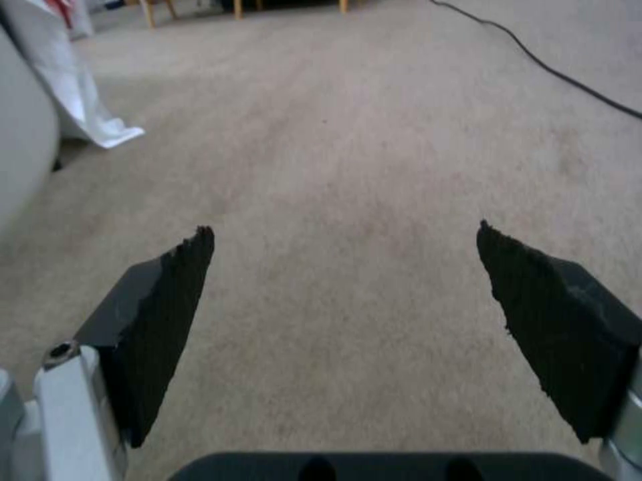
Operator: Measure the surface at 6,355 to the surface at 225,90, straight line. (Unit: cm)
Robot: 79.8cm
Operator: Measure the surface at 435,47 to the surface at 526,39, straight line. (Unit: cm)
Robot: 25.9cm
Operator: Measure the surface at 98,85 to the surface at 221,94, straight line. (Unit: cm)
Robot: 69.8cm
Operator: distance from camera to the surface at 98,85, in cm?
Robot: 134.3cm
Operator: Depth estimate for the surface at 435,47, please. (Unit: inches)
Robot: 40.8in
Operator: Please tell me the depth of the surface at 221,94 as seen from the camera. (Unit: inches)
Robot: 40.5in
